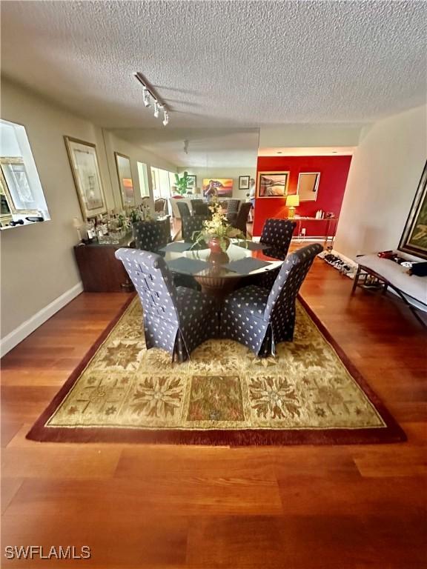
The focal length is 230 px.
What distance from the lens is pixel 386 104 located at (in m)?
2.71

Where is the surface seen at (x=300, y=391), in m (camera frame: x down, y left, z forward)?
(0.79, -0.65, 1.67)

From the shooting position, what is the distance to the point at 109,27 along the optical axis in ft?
4.34

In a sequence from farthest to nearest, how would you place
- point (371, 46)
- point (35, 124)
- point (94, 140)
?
point (94, 140) > point (35, 124) > point (371, 46)

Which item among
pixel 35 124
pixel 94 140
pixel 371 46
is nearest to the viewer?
pixel 371 46

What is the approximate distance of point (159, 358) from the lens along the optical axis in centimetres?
198

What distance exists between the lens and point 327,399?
5.29 ft

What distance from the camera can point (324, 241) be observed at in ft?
18.8

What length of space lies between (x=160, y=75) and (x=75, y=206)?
2.00 metres

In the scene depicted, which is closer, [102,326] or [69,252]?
[102,326]

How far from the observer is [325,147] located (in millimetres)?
4172

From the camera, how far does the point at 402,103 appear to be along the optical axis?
269 cm

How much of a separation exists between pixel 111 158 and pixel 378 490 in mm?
5131

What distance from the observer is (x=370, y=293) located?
320cm

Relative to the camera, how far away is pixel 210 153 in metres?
4.39

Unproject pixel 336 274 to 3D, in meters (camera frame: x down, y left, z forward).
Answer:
(-0.17, -2.10, 3.83)

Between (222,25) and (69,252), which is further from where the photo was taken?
(69,252)

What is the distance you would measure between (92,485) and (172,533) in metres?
0.48

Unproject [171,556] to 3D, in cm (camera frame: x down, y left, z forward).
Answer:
(115, 18, 95)

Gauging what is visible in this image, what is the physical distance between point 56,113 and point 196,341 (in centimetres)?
319

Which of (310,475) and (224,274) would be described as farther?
(224,274)

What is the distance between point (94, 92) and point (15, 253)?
1834 mm

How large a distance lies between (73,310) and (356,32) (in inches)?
138
